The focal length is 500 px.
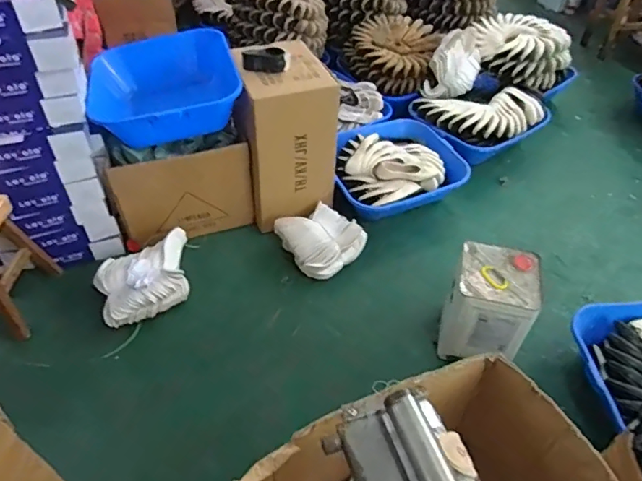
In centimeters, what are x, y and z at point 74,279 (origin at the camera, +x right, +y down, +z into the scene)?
(-91.3, 14.3, 184.6)

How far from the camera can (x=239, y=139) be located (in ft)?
6.178

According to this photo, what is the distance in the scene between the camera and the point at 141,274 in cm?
175.3

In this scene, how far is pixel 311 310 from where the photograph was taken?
181.5cm

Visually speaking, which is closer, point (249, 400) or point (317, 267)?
point (249, 400)

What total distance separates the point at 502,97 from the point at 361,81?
2.354 ft

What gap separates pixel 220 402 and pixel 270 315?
342 mm

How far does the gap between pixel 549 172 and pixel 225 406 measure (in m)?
1.869

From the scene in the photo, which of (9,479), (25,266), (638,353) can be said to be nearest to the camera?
(9,479)

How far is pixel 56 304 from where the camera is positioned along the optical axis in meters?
1.797

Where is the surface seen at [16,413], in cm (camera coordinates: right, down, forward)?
(-98.0, 55.7, 160.0)

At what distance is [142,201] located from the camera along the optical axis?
1.884 metres

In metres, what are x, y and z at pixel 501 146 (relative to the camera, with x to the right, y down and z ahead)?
(0.859, -0.449, 2.369)

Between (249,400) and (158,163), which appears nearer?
(249,400)

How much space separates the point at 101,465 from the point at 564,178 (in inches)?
89.50

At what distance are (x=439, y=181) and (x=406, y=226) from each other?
0.778 feet

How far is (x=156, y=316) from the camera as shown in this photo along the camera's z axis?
175.7cm

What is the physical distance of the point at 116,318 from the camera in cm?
165.7

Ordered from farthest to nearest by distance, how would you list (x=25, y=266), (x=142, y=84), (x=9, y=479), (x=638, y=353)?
1. (x=142, y=84)
2. (x=25, y=266)
3. (x=638, y=353)
4. (x=9, y=479)

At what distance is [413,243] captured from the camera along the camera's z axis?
6.782 feet

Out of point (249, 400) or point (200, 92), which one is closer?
point (249, 400)

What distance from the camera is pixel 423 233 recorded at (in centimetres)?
213.3

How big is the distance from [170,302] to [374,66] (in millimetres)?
1635
